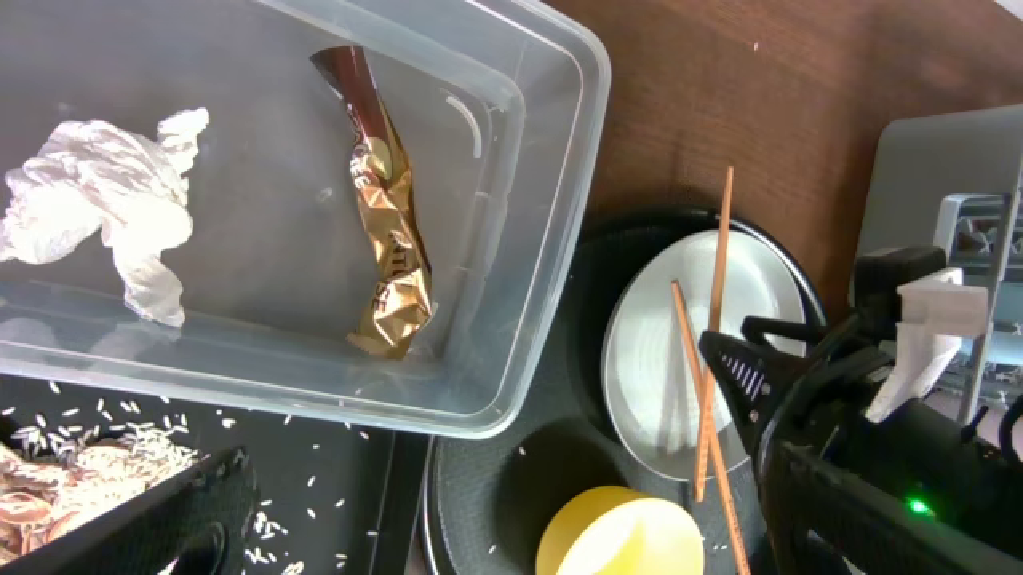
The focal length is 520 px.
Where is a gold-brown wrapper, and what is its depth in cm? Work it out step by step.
Position in the image: (400, 312)
Edge pixels: (355, 46), (396, 358)
Size in pixels = √((396 - 355)² + (358 - 46)²) = 315 px
True size ≈ 15.7 cm
Depth = focal length · true size / size in pixels = 520 · 15.7 / 315 = 25.9 cm
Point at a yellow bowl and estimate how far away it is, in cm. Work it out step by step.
Position in the image: (656, 529)
Edge pixels: (545, 530), (699, 530)
Size in pixels = 699 - 545 = 154 px
True size ≈ 10.4 cm
Depth = focal length · true size / size in pixels = 520 · 10.4 / 154 = 35.1 cm
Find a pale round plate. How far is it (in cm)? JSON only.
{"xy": [656, 412], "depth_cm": 38.6}
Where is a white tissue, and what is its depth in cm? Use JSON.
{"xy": [101, 181], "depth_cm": 21.0}
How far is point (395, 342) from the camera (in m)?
0.280
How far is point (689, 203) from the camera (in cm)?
38.6
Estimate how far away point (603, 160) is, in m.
0.355
